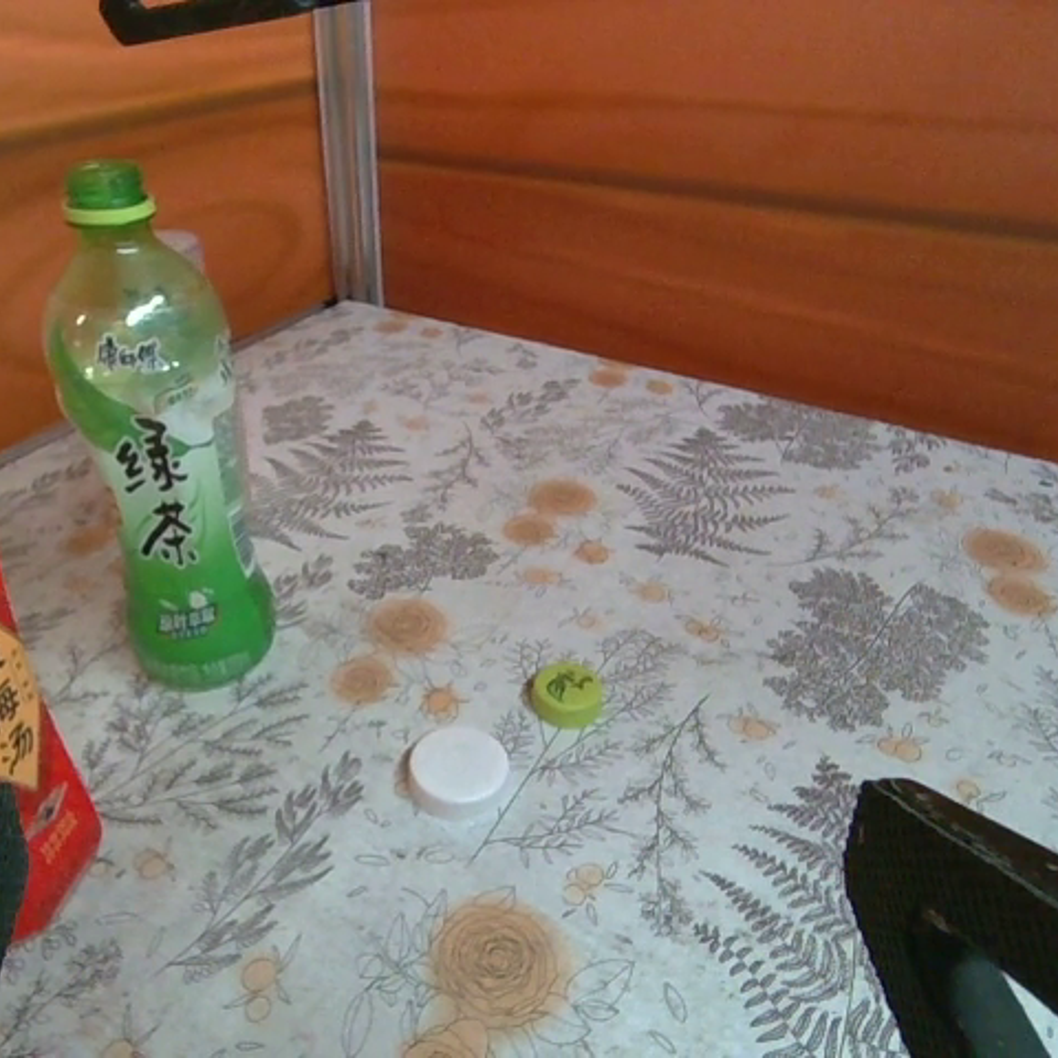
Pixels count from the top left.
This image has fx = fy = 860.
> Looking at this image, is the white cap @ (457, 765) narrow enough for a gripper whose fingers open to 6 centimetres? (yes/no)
Yes
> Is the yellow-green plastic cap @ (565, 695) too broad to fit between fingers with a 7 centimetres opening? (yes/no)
No
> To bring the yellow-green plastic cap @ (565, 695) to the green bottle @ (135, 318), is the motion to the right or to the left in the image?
Left
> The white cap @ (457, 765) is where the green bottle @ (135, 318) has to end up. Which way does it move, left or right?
Right
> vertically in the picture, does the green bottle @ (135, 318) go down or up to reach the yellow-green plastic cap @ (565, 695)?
Down
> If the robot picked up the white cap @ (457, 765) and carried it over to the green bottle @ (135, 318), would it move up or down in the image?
Up
